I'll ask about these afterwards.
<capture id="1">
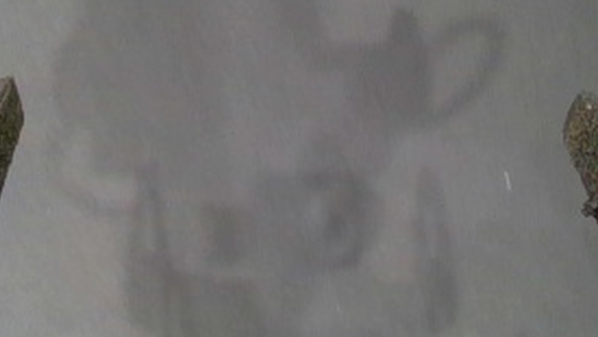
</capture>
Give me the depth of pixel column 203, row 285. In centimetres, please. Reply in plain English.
The estimated depth of pixel column 203, row 285 from the camera is 29cm.
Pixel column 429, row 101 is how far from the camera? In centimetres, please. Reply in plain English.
Judging by eye, pixel column 429, row 101 is 27cm from the camera.
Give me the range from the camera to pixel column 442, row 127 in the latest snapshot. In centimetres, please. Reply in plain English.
In camera coordinates, pixel column 442, row 127 in the latest snapshot has a depth of 27cm.
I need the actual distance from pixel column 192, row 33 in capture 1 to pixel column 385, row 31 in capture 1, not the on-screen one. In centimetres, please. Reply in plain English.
The vector from pixel column 192, row 33 in capture 1 to pixel column 385, row 31 in capture 1 has a length of 7cm.
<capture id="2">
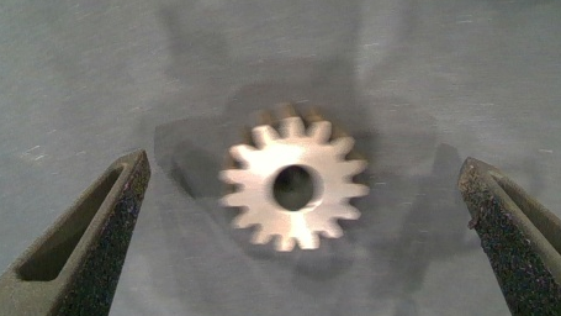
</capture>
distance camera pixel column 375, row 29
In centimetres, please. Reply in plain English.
The camera depth at pixel column 375, row 29 is 13cm.
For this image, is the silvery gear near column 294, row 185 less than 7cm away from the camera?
No.
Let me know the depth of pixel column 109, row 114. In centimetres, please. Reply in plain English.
The image puts pixel column 109, row 114 at a depth of 13cm.
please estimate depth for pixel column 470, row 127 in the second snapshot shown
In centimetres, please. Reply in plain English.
The image puts pixel column 470, row 127 in the second snapshot shown at a depth of 14cm.
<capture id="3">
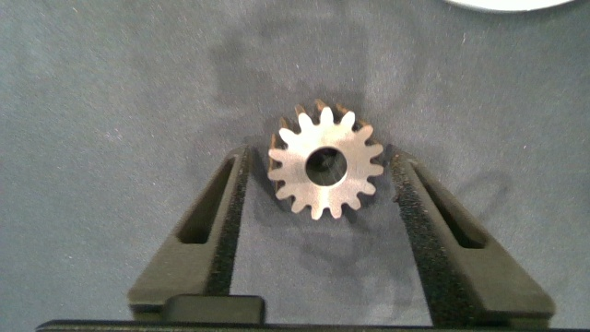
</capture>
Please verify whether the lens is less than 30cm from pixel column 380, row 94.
Yes.
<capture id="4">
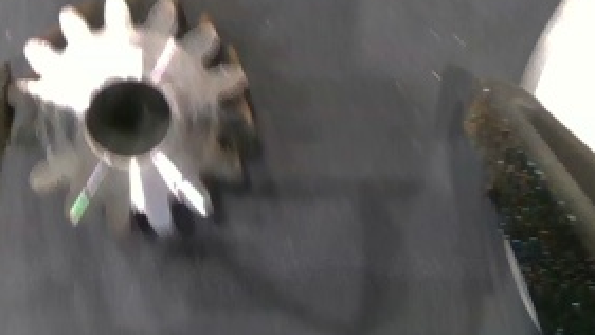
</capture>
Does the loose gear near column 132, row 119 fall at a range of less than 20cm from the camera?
Yes.
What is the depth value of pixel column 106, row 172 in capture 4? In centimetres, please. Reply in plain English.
Pixel column 106, row 172 in capture 4 appears at a camera distance of 12cm.
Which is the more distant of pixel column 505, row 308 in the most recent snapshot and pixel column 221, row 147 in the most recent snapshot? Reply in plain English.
Of pixel column 505, row 308 in the most recent snapshot and pixel column 221, row 147 in the most recent snapshot, the one farther from the camera is pixel column 505, row 308 in the most recent snapshot.
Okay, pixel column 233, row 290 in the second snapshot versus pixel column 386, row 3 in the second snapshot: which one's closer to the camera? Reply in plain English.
Looking at pixel column 233, row 290 in the second snapshot and pixel column 386, row 3 in the second snapshot, the camera sits closer to pixel column 386, row 3 in the second snapshot.
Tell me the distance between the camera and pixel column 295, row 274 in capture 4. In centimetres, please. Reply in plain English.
Seen from the camera, pixel column 295, row 274 in capture 4 lies at a depth of 16cm.
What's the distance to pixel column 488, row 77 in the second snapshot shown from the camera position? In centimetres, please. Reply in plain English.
The camera depth at pixel column 488, row 77 in the second snapshot shown is 14cm.
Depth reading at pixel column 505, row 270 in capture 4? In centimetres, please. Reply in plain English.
Seen from the camera, pixel column 505, row 270 in capture 4 lies at a depth of 16cm.
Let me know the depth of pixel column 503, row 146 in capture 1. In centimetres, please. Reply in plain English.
Pixel column 503, row 146 in capture 1 is at a depth of 28cm.
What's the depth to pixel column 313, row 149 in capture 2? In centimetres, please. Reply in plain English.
The camera depth at pixel column 313, row 149 in capture 2 is 12cm.
